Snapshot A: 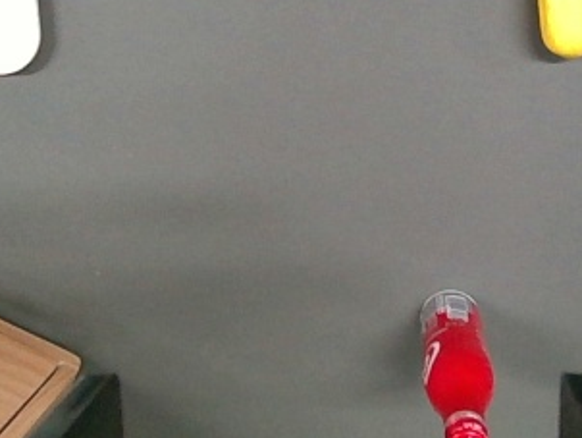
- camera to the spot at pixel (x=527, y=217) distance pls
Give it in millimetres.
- roughly 618 mm
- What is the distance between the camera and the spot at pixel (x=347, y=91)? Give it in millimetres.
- roughly 600 mm
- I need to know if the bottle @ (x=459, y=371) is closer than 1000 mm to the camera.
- yes
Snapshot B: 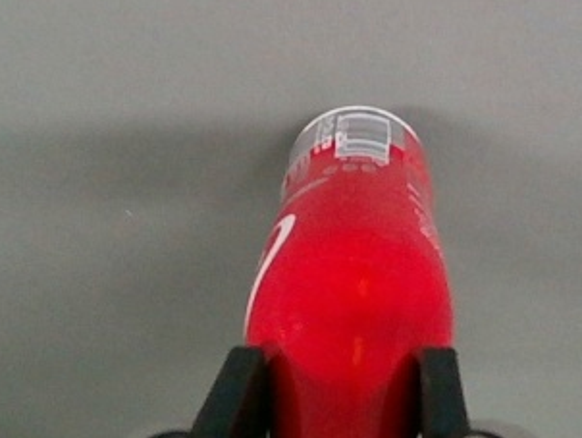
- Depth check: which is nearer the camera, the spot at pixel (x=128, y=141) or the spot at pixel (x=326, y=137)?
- the spot at pixel (x=326, y=137)
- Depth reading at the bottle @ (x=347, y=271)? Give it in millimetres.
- roughly 151 mm
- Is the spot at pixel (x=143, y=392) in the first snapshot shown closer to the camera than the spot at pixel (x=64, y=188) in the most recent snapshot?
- no
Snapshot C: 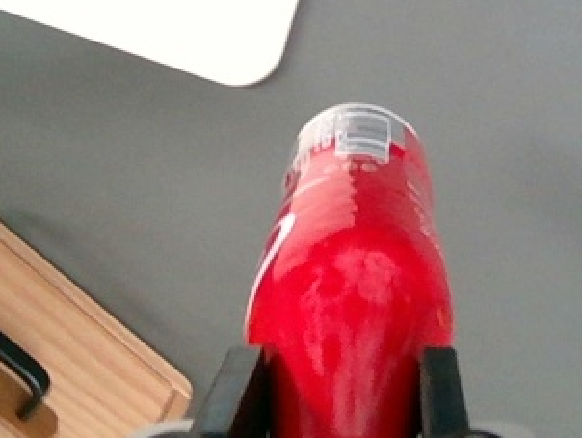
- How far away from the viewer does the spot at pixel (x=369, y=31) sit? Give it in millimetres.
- roughly 491 mm
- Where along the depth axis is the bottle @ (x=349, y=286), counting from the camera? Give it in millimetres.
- roughly 143 mm
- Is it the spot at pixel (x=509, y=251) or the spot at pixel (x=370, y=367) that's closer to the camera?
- the spot at pixel (x=370, y=367)
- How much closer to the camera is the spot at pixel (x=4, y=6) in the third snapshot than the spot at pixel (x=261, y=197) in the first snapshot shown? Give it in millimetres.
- 120 mm
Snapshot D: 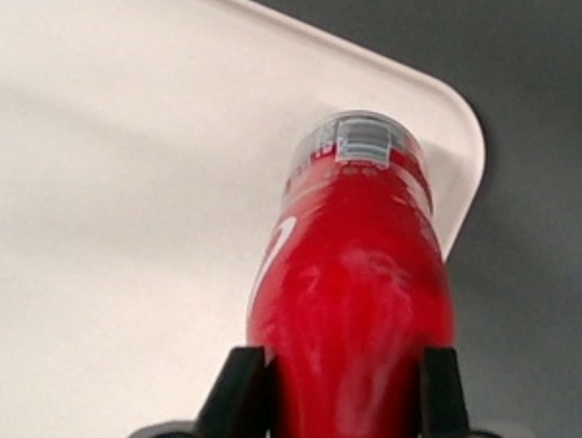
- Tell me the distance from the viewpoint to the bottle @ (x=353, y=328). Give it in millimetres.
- roughly 134 mm
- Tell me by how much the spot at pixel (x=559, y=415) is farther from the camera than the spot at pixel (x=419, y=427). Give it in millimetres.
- roughly 193 mm
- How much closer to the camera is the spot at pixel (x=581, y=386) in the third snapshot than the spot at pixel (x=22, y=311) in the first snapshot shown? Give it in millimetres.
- 109 mm
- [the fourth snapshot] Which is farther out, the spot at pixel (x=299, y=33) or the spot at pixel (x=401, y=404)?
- the spot at pixel (x=299, y=33)
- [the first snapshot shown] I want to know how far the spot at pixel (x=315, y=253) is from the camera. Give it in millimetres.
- roughly 649 mm
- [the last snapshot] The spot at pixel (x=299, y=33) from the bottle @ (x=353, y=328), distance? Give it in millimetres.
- roughly 205 mm
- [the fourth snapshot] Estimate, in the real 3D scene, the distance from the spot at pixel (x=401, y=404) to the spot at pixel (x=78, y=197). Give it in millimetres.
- roughly 244 mm
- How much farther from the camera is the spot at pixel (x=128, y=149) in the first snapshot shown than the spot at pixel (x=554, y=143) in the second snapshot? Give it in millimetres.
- 344 mm
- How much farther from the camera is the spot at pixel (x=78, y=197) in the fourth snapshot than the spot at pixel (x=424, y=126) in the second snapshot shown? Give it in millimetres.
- 46 mm
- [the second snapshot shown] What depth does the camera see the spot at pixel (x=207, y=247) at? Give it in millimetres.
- roughly 329 mm
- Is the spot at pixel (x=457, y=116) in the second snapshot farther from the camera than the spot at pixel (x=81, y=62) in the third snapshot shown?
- no
